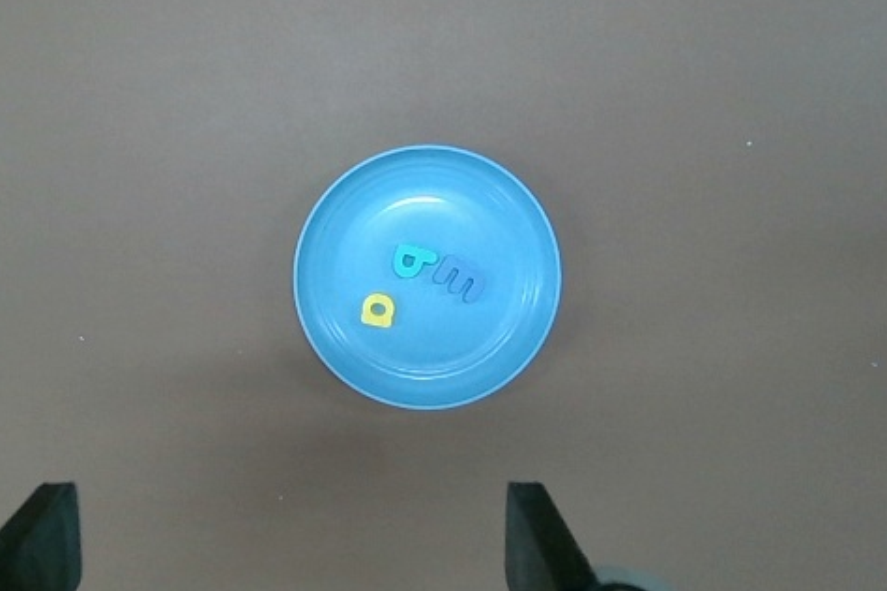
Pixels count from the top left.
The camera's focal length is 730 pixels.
Input: Determine the physical width of the blue plate near (429, 253). Use a full sentence.
Output: The estimated width of the blue plate near (429, 253) is 197 millimeters.
Input: Estimate the distance between the camera and the blue plate near (429, 253). Use a full sentence.
Output: The blue plate near (429, 253) is at a depth of 549 millimeters.
